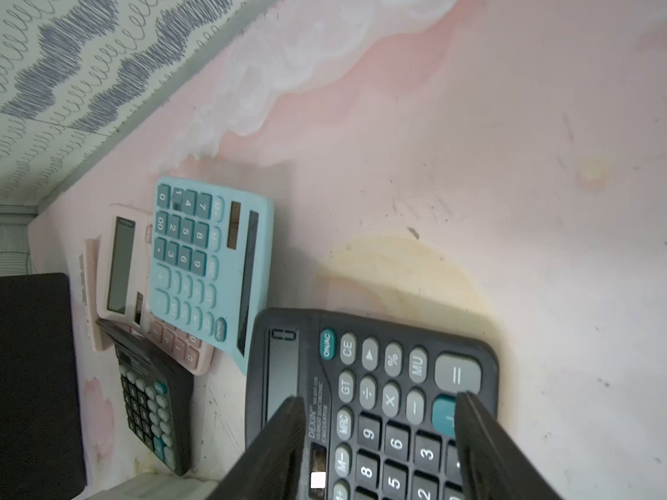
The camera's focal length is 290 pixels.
How far does the TCP still need to travel forward to reach the level of the pink calculator at (119, 261)?
Around 191 millimeters forward.
How far the fingers are from the smaller black calculator at (155, 408)?
About 314 millimeters straight-line.
Forward gap along the gripper's pointing direction between gripper tips and the loose light-blue calculator at (210, 265)?
About 128 millimeters, forward only.
Is the pink calculator at (119, 261) right of the gripper or left of it?
I'm going with left.
Would you need to slide right to line up with the loose light-blue calculator at (210, 265)? Answer yes or no.
no
